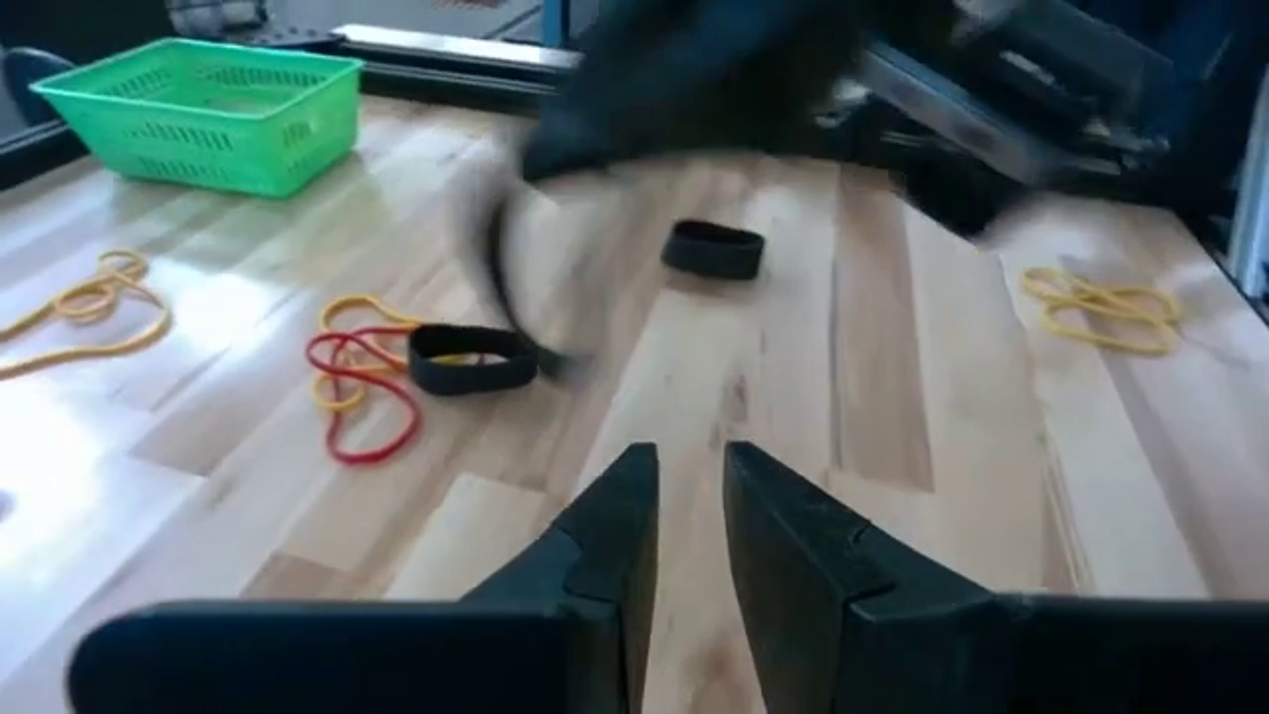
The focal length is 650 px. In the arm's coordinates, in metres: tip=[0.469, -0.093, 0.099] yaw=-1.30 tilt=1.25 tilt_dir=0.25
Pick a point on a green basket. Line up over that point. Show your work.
Green basket: at (209, 116)
Where the gripper would land: below the picture
Gap right in the picture ≈ -0.251 m
Gap up in the picture ≈ 0.293 m
Picture right, in the arm's axes = (cos(yaw), sin(yaw)) = (cos(-1.30), sin(-1.30)) = (0.267, -0.964)
Picture up, in the arm's axes = (-sin(yaw), cos(yaw)) = (0.964, 0.267)
Move = gap right * picture right + gap up * picture up = -0.251 * (0.267, -0.964) + 0.293 * (0.964, 0.267) = (0.215, 0.320) m
Goal = tip + move = (0.469, -0.093) + (0.215, 0.320) = (0.684, 0.227) m
Distance to move = sqrt(0.215^2 + 0.320^2) = 0.386 m
Lined up before moving (within 0.02 m)? 0.386 >= 0.02, so no
